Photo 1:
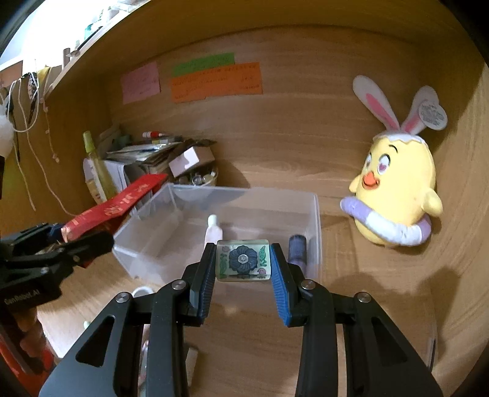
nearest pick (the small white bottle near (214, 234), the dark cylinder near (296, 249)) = The dark cylinder.
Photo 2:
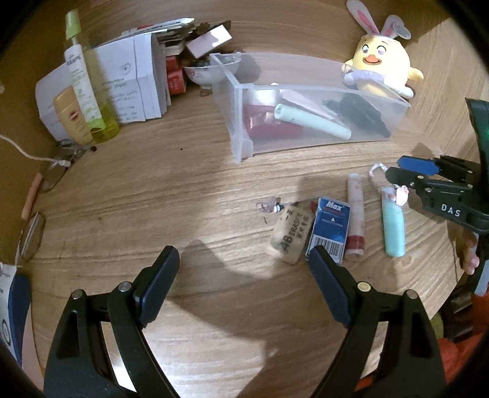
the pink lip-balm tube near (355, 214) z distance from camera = 13.1 cm.
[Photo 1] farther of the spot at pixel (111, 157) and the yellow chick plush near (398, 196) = The spot at pixel (111, 157).
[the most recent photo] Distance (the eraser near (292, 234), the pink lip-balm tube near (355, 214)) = 5.8 cm.
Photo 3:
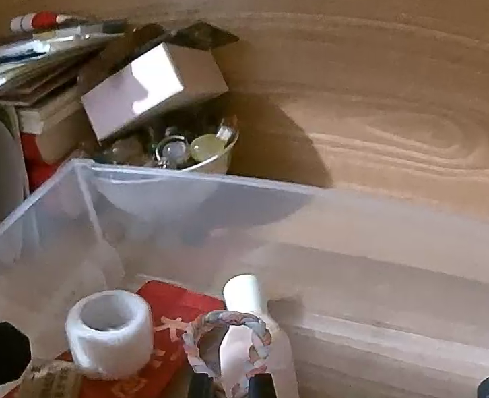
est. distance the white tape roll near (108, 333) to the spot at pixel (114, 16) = 25.4 cm.
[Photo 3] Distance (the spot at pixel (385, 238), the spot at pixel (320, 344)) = 6.5 cm.
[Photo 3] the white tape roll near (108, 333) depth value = 15.9 cm.
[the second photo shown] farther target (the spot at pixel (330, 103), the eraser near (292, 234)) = The spot at pixel (330, 103).
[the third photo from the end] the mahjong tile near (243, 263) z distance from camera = 10.8 cm.
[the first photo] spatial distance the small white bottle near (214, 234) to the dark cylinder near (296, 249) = 13.0 cm.
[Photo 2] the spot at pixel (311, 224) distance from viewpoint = 13.1 cm.
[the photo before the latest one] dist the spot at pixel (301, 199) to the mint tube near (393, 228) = 8.9 cm.
